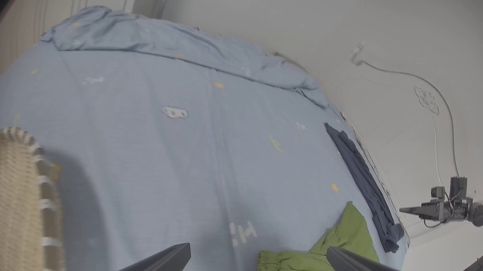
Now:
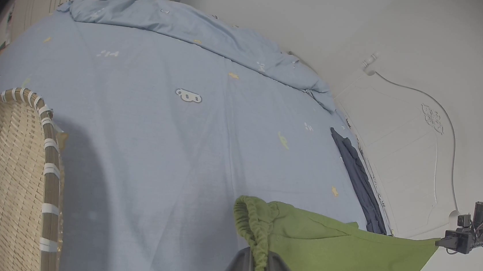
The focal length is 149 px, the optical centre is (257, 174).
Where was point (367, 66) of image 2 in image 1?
[354, 56]
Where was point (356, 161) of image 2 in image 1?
[355, 154]
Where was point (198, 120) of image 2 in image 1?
[185, 135]
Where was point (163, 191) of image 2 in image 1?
[156, 211]
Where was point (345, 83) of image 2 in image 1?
[334, 77]
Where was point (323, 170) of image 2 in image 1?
[321, 168]
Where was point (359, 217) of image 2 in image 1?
[364, 210]
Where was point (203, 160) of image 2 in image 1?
[193, 175]
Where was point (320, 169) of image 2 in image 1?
[317, 168]
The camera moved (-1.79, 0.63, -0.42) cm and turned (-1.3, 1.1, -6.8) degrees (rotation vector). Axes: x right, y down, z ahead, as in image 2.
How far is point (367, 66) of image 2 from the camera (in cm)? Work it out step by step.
In image 1: (354, 56)
Lens distortion: too large to triangulate
Depth by eye ≈ 86.9 cm
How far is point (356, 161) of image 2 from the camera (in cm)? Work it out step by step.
In image 1: (355, 154)
Lens distortion: too large to triangulate
Depth by eye ≈ 67.1 cm
